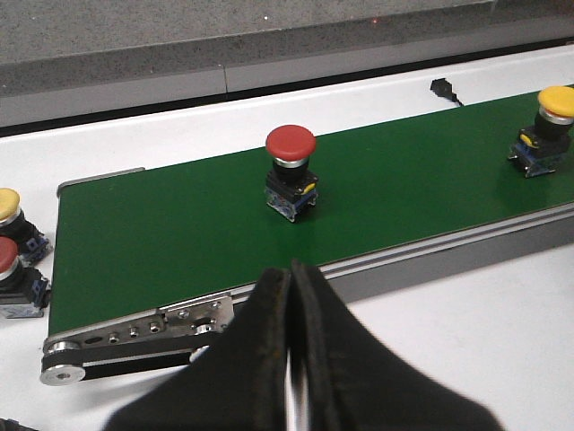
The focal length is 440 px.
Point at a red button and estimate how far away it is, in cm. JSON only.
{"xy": [291, 143], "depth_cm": 32.7}
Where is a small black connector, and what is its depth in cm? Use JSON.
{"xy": [441, 87], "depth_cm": 61.8}
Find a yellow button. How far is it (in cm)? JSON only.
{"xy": [557, 99], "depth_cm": 37.0}
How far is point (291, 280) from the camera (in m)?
0.11
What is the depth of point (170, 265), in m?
0.35
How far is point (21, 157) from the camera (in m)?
0.53
